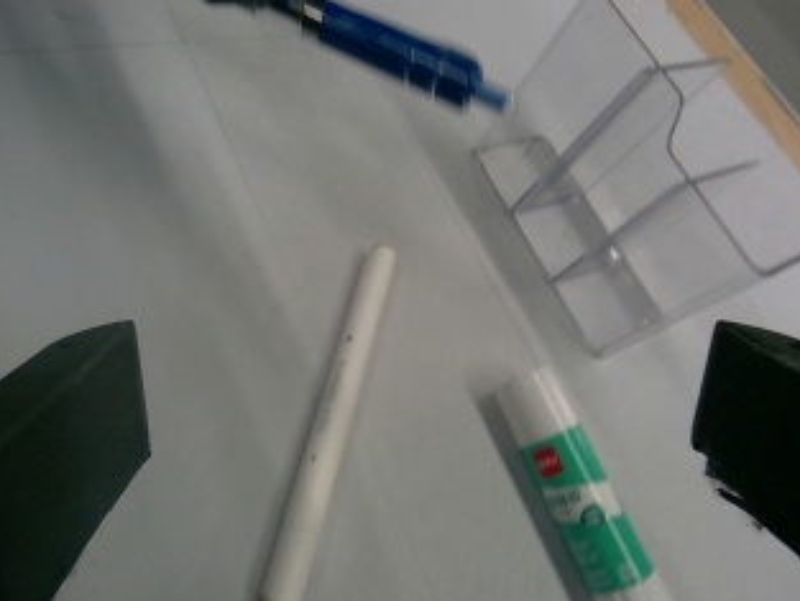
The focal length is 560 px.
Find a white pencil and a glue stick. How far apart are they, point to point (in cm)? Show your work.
White pencil: pixel (330, 423), depth ≈ 19.7 cm
Glue stick: pixel (581, 492), depth ≈ 20.2 cm
Offset in the image plane ≈ 9.5 cm
Depth offset = 20.2 − 19.7 = 0.5 cm
Distance = √(offset in the image plane² + depth offset²) = √(9.5² + 0.5²) = 9.5 cm
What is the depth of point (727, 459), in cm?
8.5
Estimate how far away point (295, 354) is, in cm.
21.6
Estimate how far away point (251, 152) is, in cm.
25.0
